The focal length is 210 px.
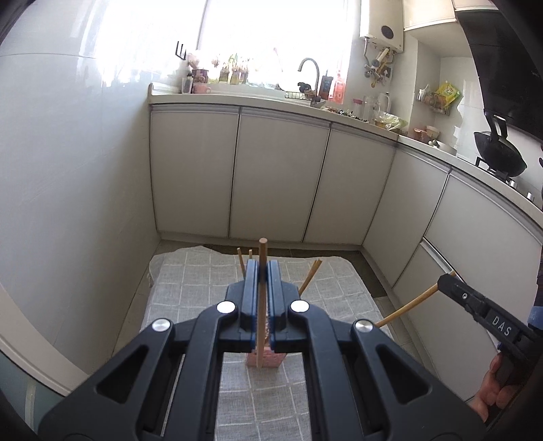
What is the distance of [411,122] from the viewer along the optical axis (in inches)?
37.92

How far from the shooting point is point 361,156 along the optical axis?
97.5cm

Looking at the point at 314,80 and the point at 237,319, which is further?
the point at 314,80

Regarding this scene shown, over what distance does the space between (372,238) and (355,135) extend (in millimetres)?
640

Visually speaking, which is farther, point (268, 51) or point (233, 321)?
point (268, 51)

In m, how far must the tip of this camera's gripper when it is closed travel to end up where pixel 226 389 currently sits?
0.29

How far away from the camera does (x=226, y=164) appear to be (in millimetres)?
933

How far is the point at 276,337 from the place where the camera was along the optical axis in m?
0.07

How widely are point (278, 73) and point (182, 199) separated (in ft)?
3.18

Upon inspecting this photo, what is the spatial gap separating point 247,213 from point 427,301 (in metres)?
0.99

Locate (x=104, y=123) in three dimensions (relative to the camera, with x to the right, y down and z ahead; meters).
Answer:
(-0.452, -0.264, 0.427)

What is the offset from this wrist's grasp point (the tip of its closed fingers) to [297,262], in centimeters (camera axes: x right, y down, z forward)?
(10.0, 10.2, 46.4)

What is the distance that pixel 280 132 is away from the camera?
0.89 metres

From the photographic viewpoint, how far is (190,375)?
0.04 meters

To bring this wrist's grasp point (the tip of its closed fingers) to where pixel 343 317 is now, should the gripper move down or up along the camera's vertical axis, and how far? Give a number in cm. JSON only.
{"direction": "down", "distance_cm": 20.7}

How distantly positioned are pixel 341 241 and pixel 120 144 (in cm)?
124.1

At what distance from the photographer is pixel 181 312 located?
0.39m

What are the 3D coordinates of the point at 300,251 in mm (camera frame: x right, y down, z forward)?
(220, 210, 1205)

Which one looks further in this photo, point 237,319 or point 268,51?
point 268,51

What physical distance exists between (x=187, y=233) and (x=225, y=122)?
0.61 meters

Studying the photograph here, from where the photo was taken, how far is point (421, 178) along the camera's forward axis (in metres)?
0.79

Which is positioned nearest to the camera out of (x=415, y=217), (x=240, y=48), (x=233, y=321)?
(x=233, y=321)

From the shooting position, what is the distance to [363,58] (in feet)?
3.33

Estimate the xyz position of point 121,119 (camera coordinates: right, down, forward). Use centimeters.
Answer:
(-46.2, -31.5, 51.5)

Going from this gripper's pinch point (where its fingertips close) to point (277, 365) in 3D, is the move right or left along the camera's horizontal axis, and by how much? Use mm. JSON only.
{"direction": "right", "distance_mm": 27}

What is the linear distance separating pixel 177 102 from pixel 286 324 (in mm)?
931

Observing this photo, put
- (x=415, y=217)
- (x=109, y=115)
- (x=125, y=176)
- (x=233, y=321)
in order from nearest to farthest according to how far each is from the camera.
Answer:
1. (x=233, y=321)
2. (x=109, y=115)
3. (x=125, y=176)
4. (x=415, y=217)
